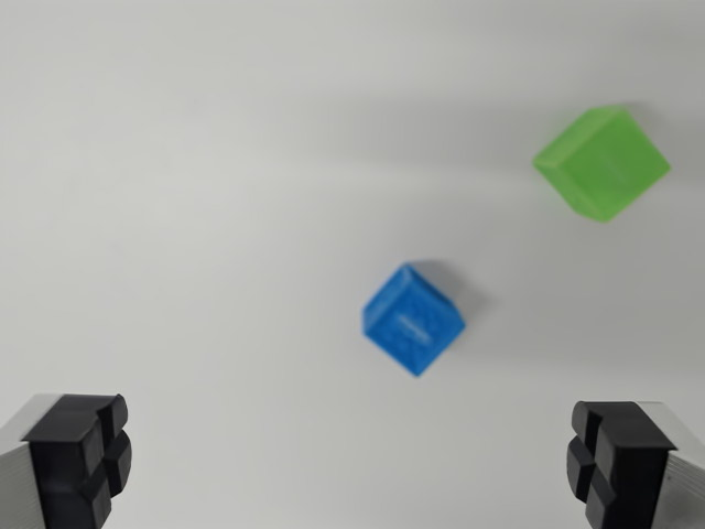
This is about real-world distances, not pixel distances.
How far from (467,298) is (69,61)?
0.342m

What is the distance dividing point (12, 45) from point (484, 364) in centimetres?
42.5

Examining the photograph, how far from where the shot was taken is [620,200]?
366 millimetres

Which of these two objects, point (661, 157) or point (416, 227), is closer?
point (661, 157)

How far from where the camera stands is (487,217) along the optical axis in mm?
425

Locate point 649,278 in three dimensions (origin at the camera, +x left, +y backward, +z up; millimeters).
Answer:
(-223, -434, -9)

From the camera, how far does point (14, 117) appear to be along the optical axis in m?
0.413

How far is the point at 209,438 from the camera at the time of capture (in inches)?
18.63

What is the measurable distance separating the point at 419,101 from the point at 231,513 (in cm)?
37.8

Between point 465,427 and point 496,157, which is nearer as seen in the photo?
point 496,157

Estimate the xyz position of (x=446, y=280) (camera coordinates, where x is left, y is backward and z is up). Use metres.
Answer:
(-0.067, -0.438, -0.011)

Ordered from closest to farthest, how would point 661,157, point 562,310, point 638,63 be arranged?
point 661,157 < point 638,63 < point 562,310

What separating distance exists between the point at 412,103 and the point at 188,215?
0.618 feet

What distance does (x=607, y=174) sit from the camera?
0.363m

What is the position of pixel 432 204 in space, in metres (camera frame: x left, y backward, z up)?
(-0.054, -0.423, 0.047)

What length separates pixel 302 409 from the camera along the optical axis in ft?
1.528

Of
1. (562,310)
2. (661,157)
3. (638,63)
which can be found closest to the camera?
(661,157)

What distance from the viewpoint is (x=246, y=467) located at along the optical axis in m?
0.479

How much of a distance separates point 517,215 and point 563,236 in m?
0.039

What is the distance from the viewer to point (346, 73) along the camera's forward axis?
40.2 centimetres

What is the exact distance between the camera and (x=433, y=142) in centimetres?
41.3

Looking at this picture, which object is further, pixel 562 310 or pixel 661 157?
pixel 562 310

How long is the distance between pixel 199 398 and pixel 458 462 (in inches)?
8.82
